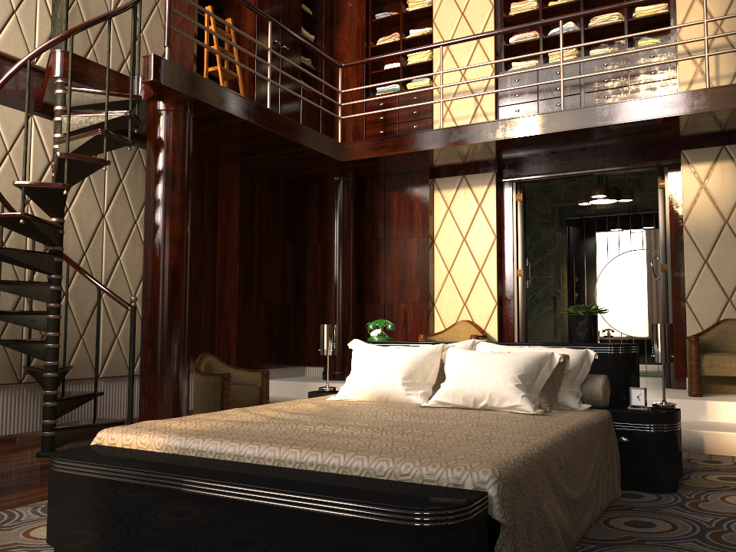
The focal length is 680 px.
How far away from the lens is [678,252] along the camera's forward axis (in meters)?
5.41

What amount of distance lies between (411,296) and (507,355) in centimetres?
332

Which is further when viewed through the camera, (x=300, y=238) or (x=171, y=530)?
(x=300, y=238)

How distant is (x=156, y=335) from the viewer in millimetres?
4247

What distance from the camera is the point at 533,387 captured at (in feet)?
9.48

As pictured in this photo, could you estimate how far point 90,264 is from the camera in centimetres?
486

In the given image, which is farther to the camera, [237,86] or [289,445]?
[237,86]

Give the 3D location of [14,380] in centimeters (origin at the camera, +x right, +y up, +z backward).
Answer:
(-225, -67, -432)

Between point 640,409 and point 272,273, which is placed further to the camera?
point 272,273

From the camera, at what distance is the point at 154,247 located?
14.1 feet

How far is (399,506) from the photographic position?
1.51 meters

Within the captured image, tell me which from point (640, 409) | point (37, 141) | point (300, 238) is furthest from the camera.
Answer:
point (300, 238)

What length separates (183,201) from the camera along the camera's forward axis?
14.4 feet

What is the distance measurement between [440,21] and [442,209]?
5.90ft

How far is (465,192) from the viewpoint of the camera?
617 cm

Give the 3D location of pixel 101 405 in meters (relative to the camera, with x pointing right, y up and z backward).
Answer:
(-1.93, -0.94, -4.91)

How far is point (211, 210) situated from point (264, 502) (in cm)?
459

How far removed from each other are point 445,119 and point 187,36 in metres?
2.70

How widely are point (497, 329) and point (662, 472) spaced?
298cm

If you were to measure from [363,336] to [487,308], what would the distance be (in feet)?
4.03

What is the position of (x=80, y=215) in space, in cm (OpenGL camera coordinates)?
(-203, 42, -480)

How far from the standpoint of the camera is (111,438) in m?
2.30

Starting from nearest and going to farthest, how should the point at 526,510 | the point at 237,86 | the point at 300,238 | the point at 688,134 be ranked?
the point at 526,510 → the point at 688,134 → the point at 237,86 → the point at 300,238
